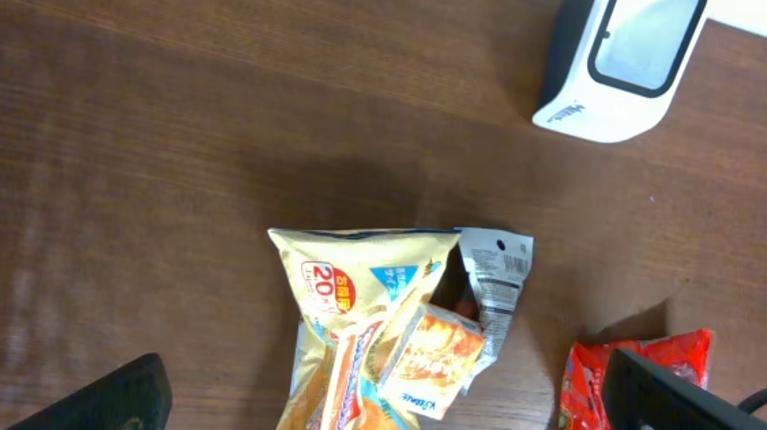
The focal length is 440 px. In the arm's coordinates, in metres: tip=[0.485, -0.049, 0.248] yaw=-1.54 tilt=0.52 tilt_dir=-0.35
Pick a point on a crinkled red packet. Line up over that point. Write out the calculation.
Crinkled red packet: at (677, 353)
Spot straight below the gripper: (326, 281)
Gap right in the picture ≈ 0.299 m
Gap up in the picture ≈ -0.070 m
Picture right, in the arm's axes = (cos(yaw), sin(yaw)) = (cos(-1.54), sin(-1.54)) = (0.031, -1.000)
Picture up, in the arm's axes = (-sin(yaw), cos(yaw)) = (1.000, 0.031)
Move = gap right × picture right + gap up × picture up = 0.299 × (0.031, -1.000) + (-0.070) × (1.000, 0.031) = (-0.061, -0.301) m
Goal = tip + move = (0.485, -0.049) + (-0.061, -0.301) = (0.424, -0.350) m
Distance to move = √((-0.061)² + (-0.301)²) = 0.307 m
Lined up already (within 0.02 m)? 0.307 ≥ 0.02, so no
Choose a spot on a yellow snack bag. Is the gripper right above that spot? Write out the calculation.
Yellow snack bag: at (363, 274)
Spot straight below the gripper: (326, 281)
Gap right in the picture ≈ 0.023 m
Gap up in the picture ≈ 0.003 m
Picture right, in the arm's axes = (cos(yaw), sin(yaw)) = (cos(-1.54), sin(-1.54)) = (0.031, -1.000)
Picture up, in the arm's axes = (-sin(yaw), cos(yaw)) = (1.000, 0.031)
Move = gap right × picture right + gap up × picture up = 0.023 × (0.031, -1.000) + 0.003 × (1.000, 0.031) = (0.004, -0.023) m
Goal = tip + move = (0.485, -0.049) + (0.004, -0.023) = (0.489, -0.072) m
Distance to move = √(0.004² + (-0.023)²) = 0.023 m
Lined up (within 0.02 m)? 0.023 ≥ 0.02, so no
